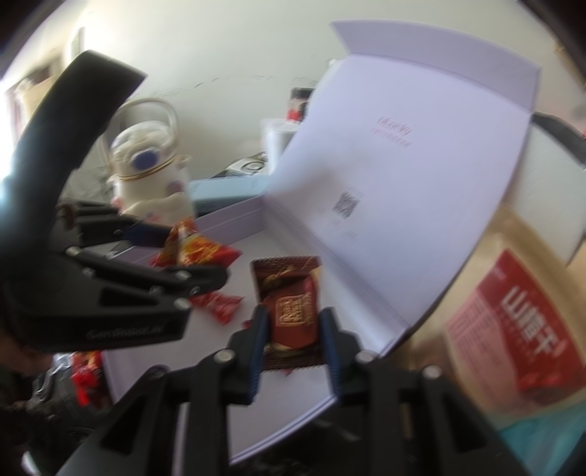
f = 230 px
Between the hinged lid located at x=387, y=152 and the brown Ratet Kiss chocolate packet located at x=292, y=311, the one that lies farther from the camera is the hinged lid.
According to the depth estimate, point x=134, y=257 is 20.8 centimeters from the camera.
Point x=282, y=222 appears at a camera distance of 26.2 centimeters.
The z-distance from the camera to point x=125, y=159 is 17.1 centimeters.
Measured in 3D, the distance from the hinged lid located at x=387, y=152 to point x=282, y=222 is 13.9 centimeters.
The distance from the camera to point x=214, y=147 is 60.0 centimeters.
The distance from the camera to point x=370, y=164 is 18.9 centimeters.
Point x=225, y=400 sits 6.0 centimeters from the camera.
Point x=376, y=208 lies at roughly 18.3 centimeters from the camera.
